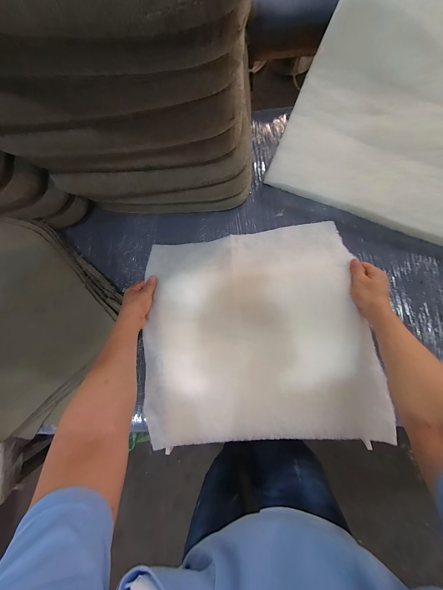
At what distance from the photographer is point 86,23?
6.95 inches

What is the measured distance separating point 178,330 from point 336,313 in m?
0.37

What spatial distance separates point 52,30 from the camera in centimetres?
18.0

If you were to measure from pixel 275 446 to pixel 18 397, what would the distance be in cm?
71.7

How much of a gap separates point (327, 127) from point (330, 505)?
0.85 meters

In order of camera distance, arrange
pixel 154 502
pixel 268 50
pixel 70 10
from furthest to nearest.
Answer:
pixel 154 502 > pixel 268 50 > pixel 70 10

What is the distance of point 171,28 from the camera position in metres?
0.18

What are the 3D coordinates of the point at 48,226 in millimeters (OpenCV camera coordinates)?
(-464, -183, 593)

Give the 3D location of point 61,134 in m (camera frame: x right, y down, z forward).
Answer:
(-0.255, -0.256, 0.354)

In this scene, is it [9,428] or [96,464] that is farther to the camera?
[9,428]

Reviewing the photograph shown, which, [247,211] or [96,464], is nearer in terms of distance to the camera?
[96,464]

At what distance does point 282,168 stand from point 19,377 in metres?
0.93

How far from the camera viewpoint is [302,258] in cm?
53.3

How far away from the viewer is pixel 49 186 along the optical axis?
0.52 metres

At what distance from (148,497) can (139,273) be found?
1.25 meters

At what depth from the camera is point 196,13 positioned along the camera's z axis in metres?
0.17

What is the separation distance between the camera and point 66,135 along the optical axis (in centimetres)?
35.5

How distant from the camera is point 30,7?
0.550 feet

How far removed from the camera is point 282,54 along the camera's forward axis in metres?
0.61

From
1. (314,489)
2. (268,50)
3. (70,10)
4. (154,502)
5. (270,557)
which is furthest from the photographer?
(154,502)

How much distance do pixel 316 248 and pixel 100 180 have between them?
20.25 inches

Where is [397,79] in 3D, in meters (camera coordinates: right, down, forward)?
(0.435, -0.535, 0.548)

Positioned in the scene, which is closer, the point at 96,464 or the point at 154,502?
the point at 96,464
